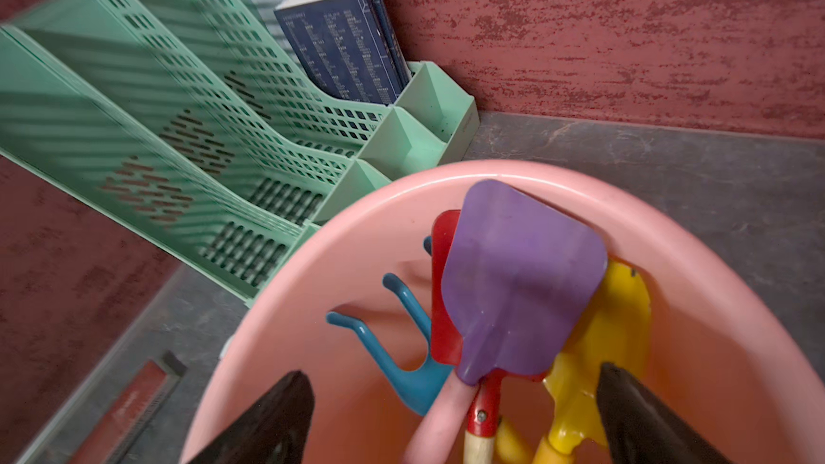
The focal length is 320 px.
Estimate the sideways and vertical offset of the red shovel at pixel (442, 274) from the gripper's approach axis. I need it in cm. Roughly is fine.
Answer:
1 centimetre to the left and 3 centimetres down
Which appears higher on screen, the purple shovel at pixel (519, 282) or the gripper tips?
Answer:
the purple shovel at pixel (519, 282)
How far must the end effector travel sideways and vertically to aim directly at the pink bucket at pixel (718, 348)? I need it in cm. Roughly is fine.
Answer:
9 centimetres to the right and 0 centimetres up
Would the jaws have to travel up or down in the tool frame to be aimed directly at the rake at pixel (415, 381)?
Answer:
down
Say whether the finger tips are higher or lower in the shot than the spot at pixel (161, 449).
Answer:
higher
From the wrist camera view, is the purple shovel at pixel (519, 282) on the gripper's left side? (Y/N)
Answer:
N
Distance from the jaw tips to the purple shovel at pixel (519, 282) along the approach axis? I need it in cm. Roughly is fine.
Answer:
approx. 7 centimetres
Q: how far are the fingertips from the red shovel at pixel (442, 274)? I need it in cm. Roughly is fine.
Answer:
approx. 9 centimetres
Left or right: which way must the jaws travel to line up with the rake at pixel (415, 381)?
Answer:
left
